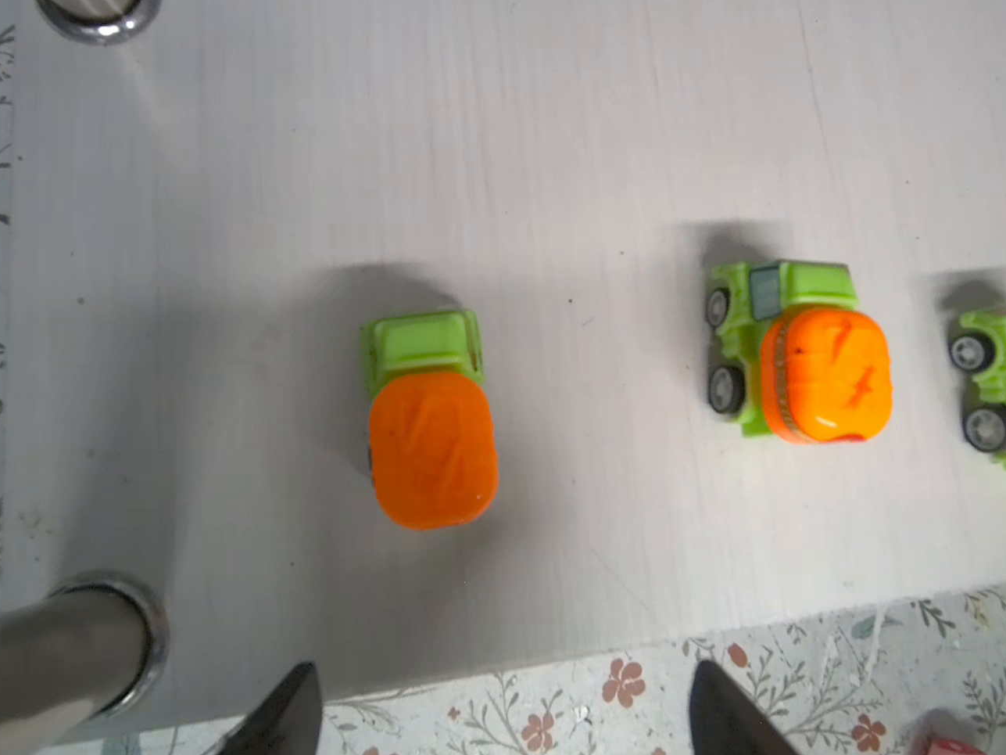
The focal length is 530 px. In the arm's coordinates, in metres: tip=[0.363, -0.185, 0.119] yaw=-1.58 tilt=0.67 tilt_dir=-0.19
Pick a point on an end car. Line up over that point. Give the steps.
End car: at (432, 422)
Going straight down, the gripper lands at: (475, 641)
Offset right in the image ≈ -0.012 m
Offset up in the image ≈ 0.048 m
Image right, in the arm's axes = (cos(yaw), sin(yaw)) = (cos(-1.58), sin(-1.58)) = (-0.009, -1.000)
Image up, in the arm's axes = (-sin(yaw), cos(yaw)) = (1.000, -0.009)
Move = offset right × image right + offset up × image up = -0.012 × (-0.009, -1.000) + 0.048 × (1.000, -0.009) = (0.048, 0.012) m
New position = tip + move = (0.363, -0.185) + (0.048, 0.012) = (0.411, -0.173) m
Distance to move = √(0.048² + 0.012²) = 0.049 m
Lined up before moving (within 0.02 m)? 0.049 ≥ 0.02, so no
